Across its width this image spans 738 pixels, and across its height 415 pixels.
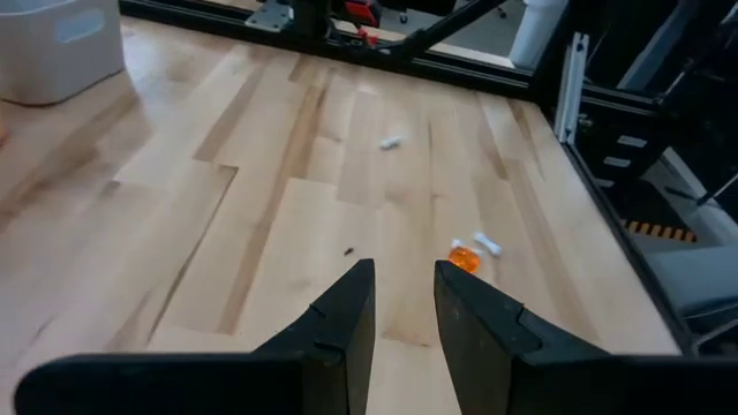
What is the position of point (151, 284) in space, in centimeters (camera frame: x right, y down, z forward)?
(-13.9, 4.6, 23.4)

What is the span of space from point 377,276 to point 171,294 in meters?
0.136

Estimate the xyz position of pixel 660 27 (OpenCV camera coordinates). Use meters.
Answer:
(1.461, -0.935, 1.876)

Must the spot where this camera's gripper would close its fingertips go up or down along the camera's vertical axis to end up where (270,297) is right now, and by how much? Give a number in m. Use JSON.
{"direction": "down", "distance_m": 0.037}

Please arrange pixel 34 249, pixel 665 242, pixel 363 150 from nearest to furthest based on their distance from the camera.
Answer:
1. pixel 34 249
2. pixel 363 150
3. pixel 665 242

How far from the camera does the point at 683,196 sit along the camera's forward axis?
7.234ft

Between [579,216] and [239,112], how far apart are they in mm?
367

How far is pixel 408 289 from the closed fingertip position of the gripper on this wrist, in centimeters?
16.5

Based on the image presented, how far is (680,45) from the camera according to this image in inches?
73.31

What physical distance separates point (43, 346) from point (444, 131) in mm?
400

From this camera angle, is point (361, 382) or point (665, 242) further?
point (665, 242)

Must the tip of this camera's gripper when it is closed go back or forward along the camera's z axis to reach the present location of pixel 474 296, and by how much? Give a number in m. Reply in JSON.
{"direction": "back", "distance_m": 0.029}

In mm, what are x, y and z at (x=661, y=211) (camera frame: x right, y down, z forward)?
(1534, 1, 1962)

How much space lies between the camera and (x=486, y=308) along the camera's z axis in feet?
0.245

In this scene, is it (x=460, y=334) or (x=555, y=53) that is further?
(x=555, y=53)

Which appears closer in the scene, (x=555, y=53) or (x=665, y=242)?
(x=555, y=53)

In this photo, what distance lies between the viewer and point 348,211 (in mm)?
316

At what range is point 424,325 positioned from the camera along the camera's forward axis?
0.250m

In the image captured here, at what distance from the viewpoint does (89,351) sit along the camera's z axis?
19.9 centimetres

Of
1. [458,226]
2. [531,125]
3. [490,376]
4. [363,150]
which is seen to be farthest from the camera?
[531,125]

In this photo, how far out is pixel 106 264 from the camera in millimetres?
237

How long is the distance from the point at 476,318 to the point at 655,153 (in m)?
0.692

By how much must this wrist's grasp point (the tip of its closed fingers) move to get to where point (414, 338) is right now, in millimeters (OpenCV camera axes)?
(17, 63, 133)

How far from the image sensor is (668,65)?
1943mm

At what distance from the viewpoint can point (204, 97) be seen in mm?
402

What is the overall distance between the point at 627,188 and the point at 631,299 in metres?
0.426

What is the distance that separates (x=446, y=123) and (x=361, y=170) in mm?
161
